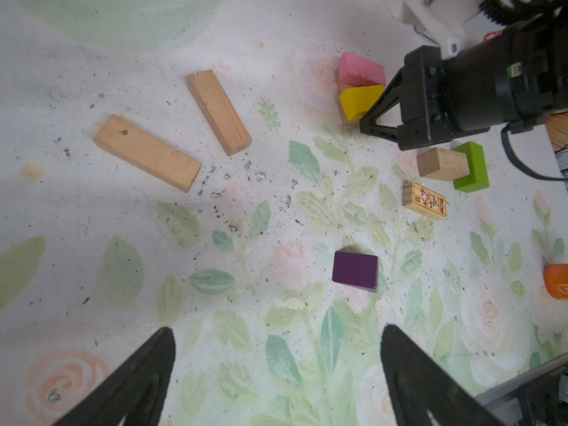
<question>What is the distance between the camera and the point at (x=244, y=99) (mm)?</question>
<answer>Estimated at 249 mm.</answer>
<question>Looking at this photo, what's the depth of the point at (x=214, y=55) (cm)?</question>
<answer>Approximately 24.5 cm.</answer>
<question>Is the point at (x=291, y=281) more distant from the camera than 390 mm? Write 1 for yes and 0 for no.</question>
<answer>0</answer>
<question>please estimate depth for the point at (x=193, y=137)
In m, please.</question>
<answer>Somewhere near 0.220 m.</answer>
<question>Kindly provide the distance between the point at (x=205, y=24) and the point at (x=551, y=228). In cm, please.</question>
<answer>approx 63.6 cm</answer>
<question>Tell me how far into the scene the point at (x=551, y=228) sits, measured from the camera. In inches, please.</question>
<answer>That's 17.5 in.</answer>
